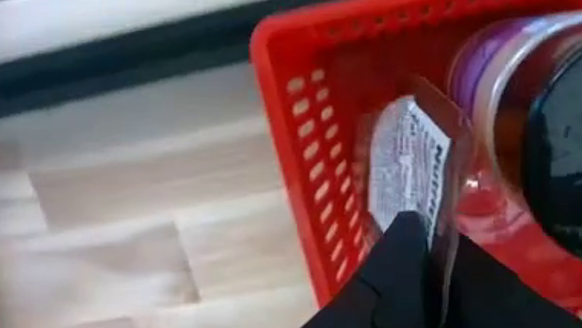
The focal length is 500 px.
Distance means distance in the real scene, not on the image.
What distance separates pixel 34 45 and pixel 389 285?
0.623 ft

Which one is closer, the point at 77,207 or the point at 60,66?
the point at 60,66

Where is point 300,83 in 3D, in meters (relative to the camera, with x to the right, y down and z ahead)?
(0.004, -0.025, 0.158)

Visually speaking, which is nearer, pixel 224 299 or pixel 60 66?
pixel 60 66

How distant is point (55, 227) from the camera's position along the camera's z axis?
233mm

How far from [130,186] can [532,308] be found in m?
0.19

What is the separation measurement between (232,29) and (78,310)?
0.487ft

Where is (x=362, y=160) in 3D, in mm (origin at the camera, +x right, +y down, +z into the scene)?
(28, -2, 192)

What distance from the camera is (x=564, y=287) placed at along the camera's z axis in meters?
0.19

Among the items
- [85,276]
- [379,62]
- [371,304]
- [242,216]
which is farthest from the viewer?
[85,276]

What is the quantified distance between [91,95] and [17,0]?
4.5 cm

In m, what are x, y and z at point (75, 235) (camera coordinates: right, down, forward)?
(-0.091, 0.030, 0.232)

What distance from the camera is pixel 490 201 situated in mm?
186

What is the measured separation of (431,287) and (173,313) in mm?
175

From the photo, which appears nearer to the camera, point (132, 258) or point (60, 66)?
point (60, 66)

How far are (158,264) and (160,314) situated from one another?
0.97 inches

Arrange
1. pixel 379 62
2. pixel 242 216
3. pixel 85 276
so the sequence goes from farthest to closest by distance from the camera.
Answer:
pixel 85 276
pixel 242 216
pixel 379 62

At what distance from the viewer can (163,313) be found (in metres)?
0.23

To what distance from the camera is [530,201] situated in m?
0.08

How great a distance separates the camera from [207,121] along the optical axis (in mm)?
207

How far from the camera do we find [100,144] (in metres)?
0.22

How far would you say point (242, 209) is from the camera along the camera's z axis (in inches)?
8.43

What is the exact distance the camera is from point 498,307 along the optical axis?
0.06 meters
